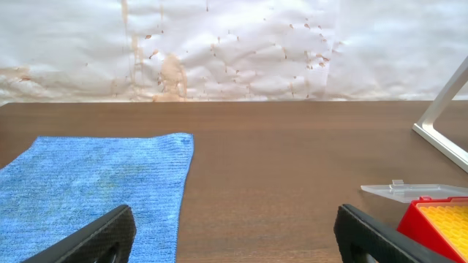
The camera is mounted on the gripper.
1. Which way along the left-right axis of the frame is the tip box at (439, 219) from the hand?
right
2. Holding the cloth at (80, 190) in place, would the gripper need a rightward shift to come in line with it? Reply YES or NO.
NO
